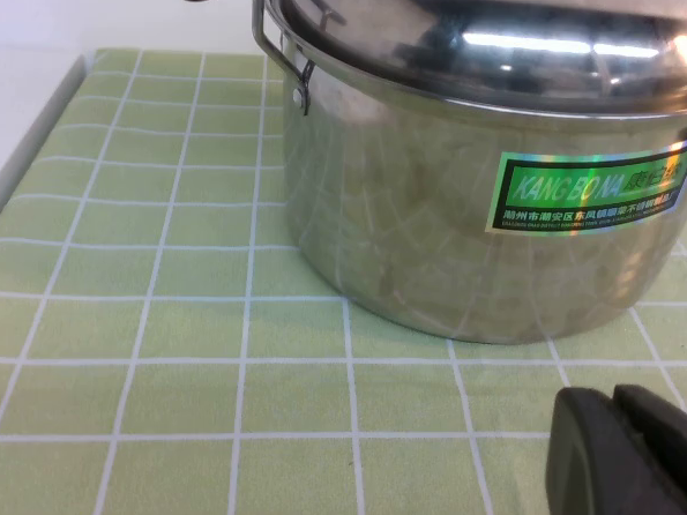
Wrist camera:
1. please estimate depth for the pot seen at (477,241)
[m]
0.292 m
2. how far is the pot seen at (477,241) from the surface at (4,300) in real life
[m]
0.229 m
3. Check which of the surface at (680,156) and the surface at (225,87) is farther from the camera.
the surface at (225,87)
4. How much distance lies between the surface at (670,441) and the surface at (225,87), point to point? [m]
0.478 m
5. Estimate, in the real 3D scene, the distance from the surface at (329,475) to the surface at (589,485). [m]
0.205 m
